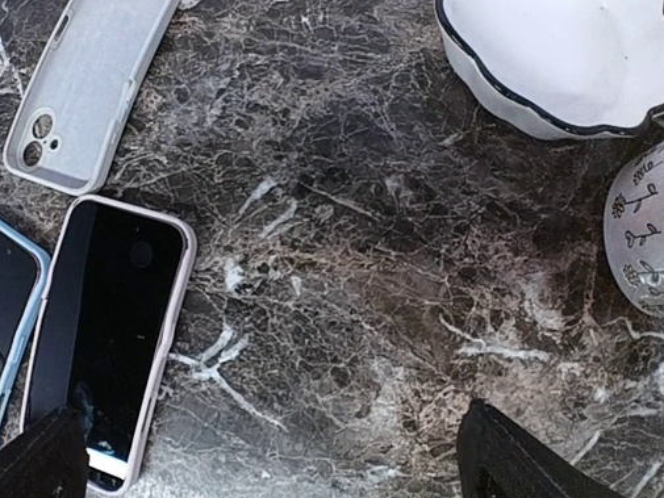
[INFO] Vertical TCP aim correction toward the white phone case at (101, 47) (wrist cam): up
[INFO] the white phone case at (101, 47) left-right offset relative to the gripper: 4.1 inches to the left
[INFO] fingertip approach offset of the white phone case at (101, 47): 8.0 inches
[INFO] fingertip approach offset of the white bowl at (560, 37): 6.1 inches
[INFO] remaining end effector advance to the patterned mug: 2.3 inches
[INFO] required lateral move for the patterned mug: right
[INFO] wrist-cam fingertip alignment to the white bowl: 6.1 inches to the right / 3.4 inches up
